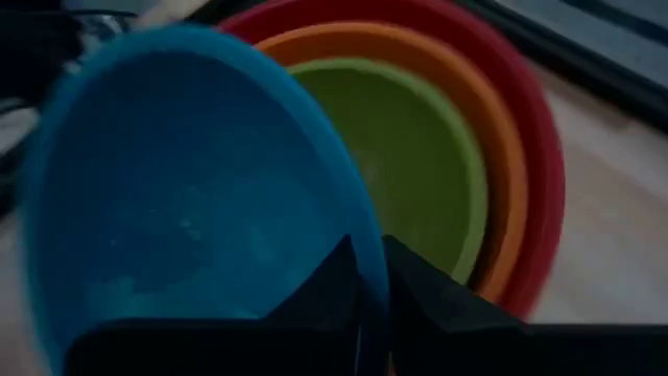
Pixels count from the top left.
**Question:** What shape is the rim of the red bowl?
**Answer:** The rim of the red bowl is round.

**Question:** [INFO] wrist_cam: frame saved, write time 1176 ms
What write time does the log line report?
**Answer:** The log line reports a write time of 1176 ms.

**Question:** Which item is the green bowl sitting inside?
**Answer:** The green bowl is sitting inside the orange bowl.

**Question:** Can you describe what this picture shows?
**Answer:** A dim, slightly blurry view shows a tilted blue bowl near dark gripper fingers, in front of nested green, orange and red bowls on a pale surface.

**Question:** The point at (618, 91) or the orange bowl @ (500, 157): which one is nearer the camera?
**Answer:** orange bowl @ (500, 157)

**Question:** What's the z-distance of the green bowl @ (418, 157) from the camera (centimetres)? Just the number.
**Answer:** 19.3

